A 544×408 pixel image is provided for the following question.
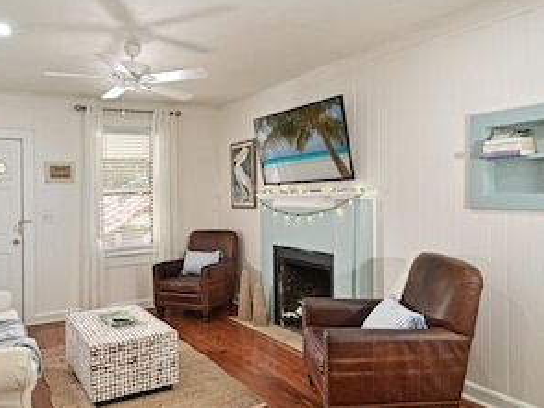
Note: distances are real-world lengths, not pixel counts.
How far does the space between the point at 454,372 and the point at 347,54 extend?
245 centimetres

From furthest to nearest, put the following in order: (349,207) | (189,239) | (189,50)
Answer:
1. (189,239)
2. (349,207)
3. (189,50)

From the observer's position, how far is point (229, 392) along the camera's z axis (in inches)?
119

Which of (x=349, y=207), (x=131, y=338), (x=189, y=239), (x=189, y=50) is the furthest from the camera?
(x=189, y=239)

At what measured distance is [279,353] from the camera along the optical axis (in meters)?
3.87

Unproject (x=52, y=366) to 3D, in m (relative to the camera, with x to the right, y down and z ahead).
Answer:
(-1.75, 1.28, 3.26)

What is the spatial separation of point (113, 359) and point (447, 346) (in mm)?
1934

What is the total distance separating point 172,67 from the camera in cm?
370

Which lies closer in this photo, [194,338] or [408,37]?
[408,37]

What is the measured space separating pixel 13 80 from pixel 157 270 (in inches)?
96.8

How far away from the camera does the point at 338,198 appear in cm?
402

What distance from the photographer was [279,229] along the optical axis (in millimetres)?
4689

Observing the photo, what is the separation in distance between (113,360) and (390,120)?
266cm

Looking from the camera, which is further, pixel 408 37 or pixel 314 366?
pixel 408 37

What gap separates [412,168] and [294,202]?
1.33 meters

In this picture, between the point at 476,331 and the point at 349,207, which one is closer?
the point at 476,331

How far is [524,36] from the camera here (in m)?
2.84

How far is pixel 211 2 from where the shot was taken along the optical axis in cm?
250

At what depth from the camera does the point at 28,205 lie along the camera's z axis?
432 cm

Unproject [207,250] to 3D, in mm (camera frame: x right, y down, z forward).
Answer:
(-825, 531, 5202)

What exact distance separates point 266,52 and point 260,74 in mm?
663

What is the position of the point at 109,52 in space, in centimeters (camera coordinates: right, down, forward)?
(-127, -118, 315)

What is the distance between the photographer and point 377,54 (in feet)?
12.0
